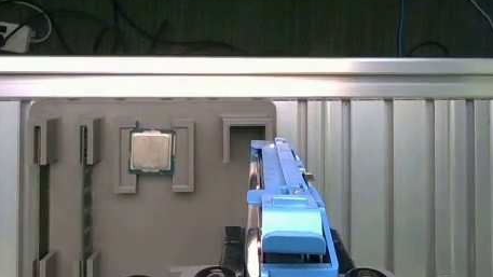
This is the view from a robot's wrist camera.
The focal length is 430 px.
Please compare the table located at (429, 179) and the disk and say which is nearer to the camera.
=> The disk.
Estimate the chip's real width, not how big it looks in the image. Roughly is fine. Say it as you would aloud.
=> Four centimetres.
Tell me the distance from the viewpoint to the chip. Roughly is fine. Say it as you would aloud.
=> Thirty-five centimetres.
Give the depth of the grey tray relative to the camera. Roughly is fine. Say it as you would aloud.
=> Thirty-six centimetres.
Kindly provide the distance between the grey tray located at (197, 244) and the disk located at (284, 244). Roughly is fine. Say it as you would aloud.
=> Twenty-seven centimetres.
